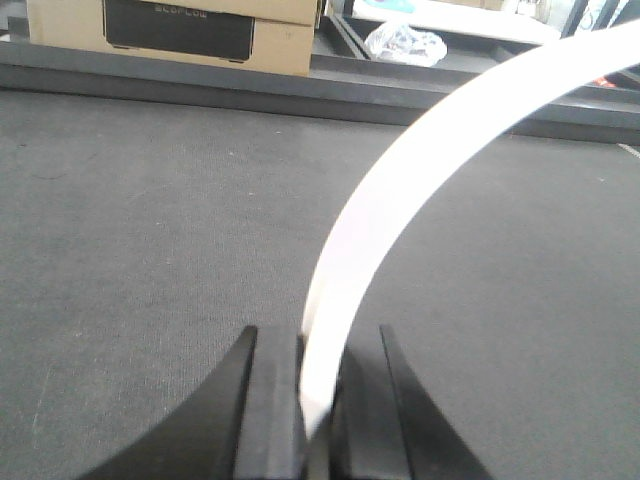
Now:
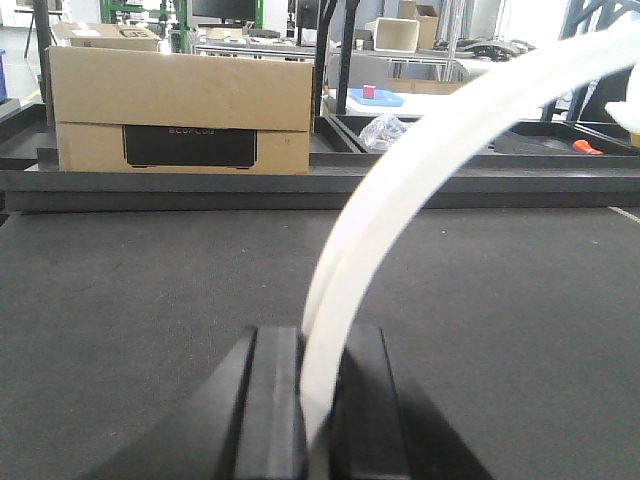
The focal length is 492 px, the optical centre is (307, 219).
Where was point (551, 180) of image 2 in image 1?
[565, 109]
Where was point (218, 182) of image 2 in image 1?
[208, 75]
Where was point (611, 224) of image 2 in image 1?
[619, 162]
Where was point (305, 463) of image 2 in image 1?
on the gripper
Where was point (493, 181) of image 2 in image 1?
hidden
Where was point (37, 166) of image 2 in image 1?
[8, 37]
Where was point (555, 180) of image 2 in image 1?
[569, 109]
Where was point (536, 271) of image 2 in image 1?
[538, 204]
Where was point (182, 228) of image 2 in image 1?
[166, 122]
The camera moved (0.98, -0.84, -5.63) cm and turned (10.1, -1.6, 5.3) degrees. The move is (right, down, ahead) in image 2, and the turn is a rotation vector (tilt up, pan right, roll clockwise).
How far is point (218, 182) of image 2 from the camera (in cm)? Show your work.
Same point in image 1: (208, 75)
Lens distortion: small
Without the rotation = (208, 75) rotated by (-10.1, 1.6, -5.3) degrees = (217, 174)
Parallax in y = 174 - 182 = -8 px, too small to triangulate
Depth ≈ 93.5 cm
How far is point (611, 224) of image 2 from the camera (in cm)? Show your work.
Same point in image 1: (619, 162)
Lens distortion: small
Without the rotation = (619, 162) rotated by (-10.1, 1.6, -5.3) degrees = (633, 219)
Parallax in x = 633 - 611 = 22 px
Pixels from centre = 633 - 307 = 326 px
Depth = (focal length · move right - pixels from centre · move ahead) / parallax = (492 · 0.98 - 326 · (-5.63)) / 22 = (482.16 - (-1835.38)) / 22 = 2317.54 / 22 = 105.3 cm
